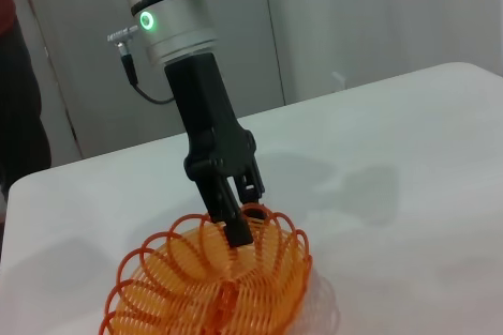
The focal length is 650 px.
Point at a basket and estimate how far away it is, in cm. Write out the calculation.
Pixel: (206, 309)
Opposite edges: (111, 292), (305, 292)
Size in pixels = 305 - 111 = 194 px
Physical size ≈ 13.7 cm
Depth = focal length · physical size / size in pixels = 650 · 13.7 / 194 = 45.9 cm
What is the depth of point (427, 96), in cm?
79.1
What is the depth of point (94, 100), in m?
2.154
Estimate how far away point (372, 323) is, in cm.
45.7
